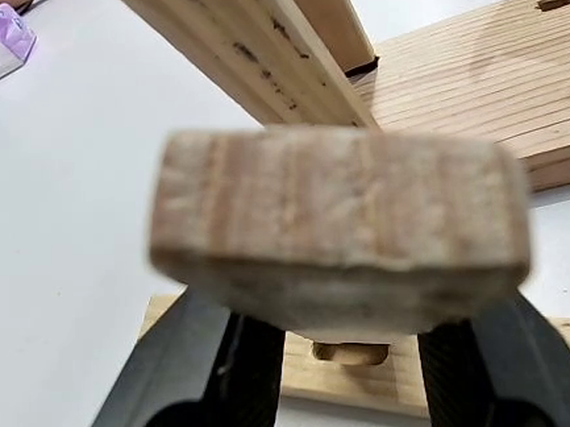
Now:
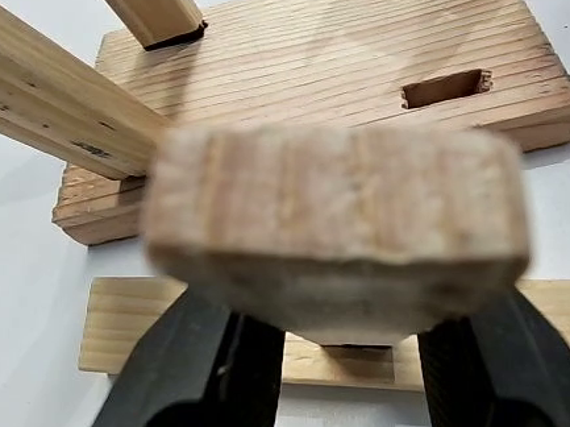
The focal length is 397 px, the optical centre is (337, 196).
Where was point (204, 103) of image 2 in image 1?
[394, 118]
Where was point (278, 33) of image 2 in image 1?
[451, 55]
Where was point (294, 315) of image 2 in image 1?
on the gripper
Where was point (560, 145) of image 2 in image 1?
out of view
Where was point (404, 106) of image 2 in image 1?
out of view
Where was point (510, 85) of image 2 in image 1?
out of view
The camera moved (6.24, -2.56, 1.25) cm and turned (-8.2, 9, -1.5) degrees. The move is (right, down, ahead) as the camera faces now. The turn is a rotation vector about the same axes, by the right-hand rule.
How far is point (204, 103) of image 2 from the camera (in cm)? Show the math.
Same point in image 1: (394, 118)
Lens distortion: small
Corrected for the turn = (394, 118) rotated by (8.2, -9, 1.5) degrees = (335, 59)
Parallax in x = 335 - 204 = 131 px
Pixels from centre = 335 - 337 = -2 px
Depth = (focal length · move right - pixels from centre · move ahead) / parallax = (397 · 6.24 - (-2) · 1.25) / 131 = (2477.28 - (-2.5)) / 131 = 2479.78 / 131 = 18.9 cm
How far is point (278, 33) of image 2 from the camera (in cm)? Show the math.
Same point in image 1: (451, 55)
Lens distortion: small
Corrected for the turn = (451, 55) rotated by (8.2, -9, 1.5) degrees = (395, -4)
Parallax in x = 395 - 278 = 117 px
Pixels from centre = 395 - 337 = 58 px
Depth = (focal length · move right - pixels from centre · move ahead) / parallax = (397 · 6.24 - 58 · 1.25) / 117 = (2477.28 - 72.5) / 117 = 2404.78 / 117 = 20.6 cm
